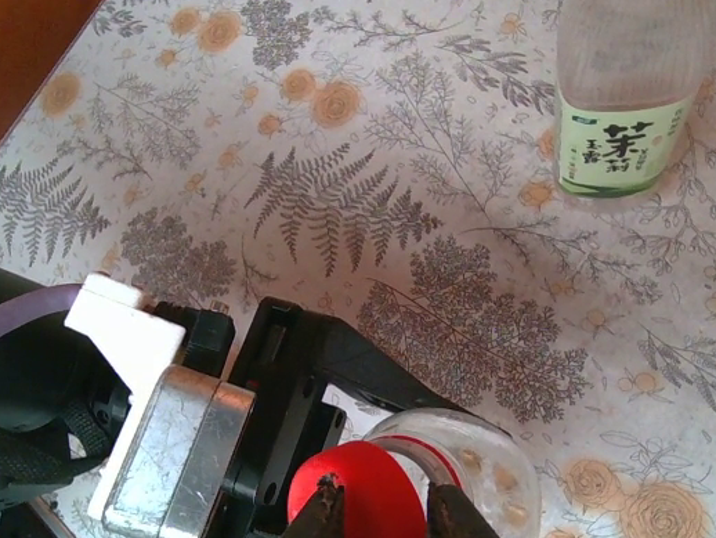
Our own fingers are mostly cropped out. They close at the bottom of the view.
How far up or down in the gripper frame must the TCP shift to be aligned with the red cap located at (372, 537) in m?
0.006 down

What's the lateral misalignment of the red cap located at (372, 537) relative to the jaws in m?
0.003 to the left

